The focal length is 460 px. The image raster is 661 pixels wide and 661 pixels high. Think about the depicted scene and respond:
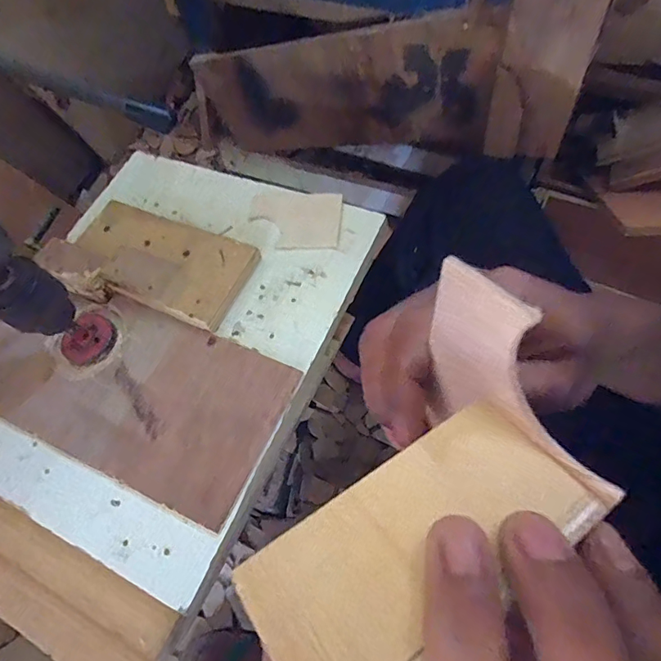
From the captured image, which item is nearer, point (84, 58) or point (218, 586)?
point (218, 586)

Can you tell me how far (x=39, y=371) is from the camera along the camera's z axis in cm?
45.2

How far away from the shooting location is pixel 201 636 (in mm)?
680

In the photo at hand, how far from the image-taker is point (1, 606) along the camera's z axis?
393 mm

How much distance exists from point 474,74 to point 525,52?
0.239ft

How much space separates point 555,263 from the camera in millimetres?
445

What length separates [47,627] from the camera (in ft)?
1.228

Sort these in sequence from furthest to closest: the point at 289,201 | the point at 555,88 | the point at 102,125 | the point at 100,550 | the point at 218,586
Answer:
the point at 102,125 → the point at 218,586 → the point at 555,88 → the point at 289,201 → the point at 100,550

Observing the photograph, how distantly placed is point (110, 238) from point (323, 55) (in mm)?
415

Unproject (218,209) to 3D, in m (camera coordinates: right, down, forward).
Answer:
(-0.126, -0.137, 0.518)

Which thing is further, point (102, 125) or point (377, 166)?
point (102, 125)

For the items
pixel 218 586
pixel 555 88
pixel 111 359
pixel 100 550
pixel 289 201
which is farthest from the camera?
pixel 218 586

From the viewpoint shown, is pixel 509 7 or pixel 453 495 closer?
pixel 453 495

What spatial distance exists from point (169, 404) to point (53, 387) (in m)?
0.125

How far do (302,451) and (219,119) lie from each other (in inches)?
24.76

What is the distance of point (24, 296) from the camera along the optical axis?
0.375 m

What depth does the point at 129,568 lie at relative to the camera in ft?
1.191

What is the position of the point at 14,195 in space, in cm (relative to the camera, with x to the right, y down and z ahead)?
(-54.4, -23.1, 79.0)

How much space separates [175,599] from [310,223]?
0.357 meters

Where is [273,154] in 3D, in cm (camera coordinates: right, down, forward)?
(-11.0, -34.2, 89.2)

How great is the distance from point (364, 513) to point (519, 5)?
0.615 meters

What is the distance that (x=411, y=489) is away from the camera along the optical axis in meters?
0.128

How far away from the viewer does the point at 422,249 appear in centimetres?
49.0
